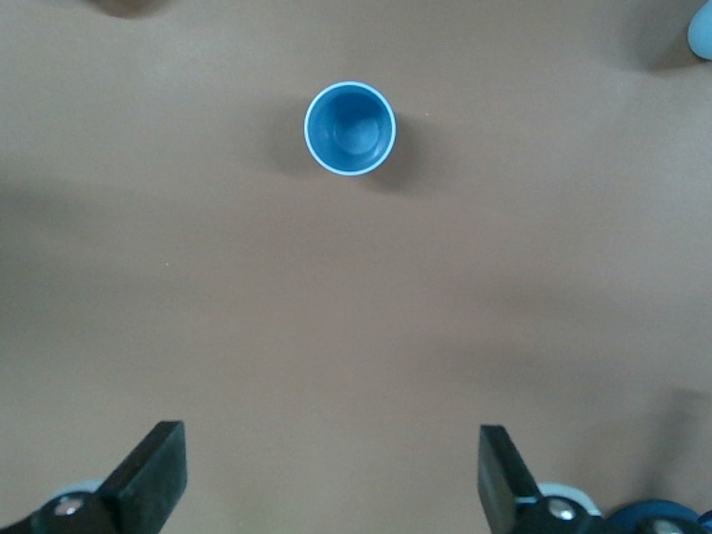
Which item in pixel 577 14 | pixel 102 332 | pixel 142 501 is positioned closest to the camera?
pixel 142 501

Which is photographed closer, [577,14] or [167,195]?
[577,14]

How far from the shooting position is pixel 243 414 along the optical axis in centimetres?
62.3

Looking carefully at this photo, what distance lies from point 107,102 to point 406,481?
0.566 metres

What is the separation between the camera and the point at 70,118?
1.790 feet

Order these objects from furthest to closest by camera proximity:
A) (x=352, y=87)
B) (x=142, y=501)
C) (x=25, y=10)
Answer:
(x=25, y=10), (x=352, y=87), (x=142, y=501)

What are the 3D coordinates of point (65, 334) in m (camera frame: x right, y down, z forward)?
(-0.351, 0.082, 0.611)

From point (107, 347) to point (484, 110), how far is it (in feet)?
1.696

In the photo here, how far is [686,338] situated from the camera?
56.1 cm

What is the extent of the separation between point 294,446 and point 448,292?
10.79 inches

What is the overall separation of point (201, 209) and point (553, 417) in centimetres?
48.0

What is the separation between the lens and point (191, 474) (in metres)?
0.649

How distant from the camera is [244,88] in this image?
52.6 centimetres

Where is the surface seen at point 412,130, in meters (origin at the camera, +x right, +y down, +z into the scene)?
(0.060, -0.145, 0.526)

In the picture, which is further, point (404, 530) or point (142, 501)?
point (404, 530)

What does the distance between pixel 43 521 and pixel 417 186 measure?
476 mm

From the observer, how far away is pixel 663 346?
0.565m

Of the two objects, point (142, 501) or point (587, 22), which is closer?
point (142, 501)

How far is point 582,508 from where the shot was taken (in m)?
0.105

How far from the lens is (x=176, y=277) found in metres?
0.583

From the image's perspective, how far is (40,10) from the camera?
52.0cm

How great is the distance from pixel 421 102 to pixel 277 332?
30.5 cm

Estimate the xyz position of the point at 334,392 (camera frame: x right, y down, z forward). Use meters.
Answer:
(-0.025, 0.151, 0.607)
